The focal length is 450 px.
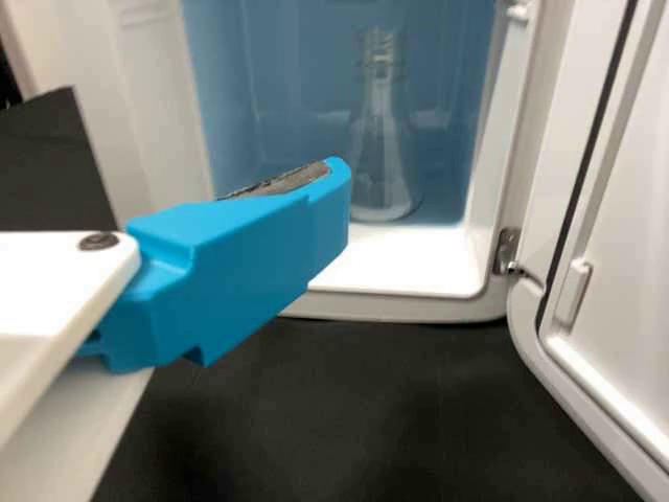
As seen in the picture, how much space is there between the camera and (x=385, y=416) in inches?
9.98

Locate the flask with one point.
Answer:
[377,136]

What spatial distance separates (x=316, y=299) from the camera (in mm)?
315

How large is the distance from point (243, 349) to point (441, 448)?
13.7 centimetres

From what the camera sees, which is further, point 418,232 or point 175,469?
point 418,232

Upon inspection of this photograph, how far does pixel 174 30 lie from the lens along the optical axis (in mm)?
296

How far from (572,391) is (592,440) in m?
0.03

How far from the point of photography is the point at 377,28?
0.40 metres

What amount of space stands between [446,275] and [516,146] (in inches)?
4.00

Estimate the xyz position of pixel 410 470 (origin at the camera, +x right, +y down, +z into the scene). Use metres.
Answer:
(0.040, 0.108, 0.227)

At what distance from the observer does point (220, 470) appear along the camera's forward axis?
0.23 m

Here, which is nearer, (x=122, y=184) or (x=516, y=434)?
(x=516, y=434)

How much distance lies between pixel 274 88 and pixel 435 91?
0.15 m

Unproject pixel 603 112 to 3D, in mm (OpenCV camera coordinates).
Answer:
(116, -59, 196)

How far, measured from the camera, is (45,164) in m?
0.61

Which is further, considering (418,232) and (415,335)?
(418,232)

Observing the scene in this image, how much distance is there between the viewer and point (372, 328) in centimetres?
31.1

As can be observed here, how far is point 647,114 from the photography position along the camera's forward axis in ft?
0.60
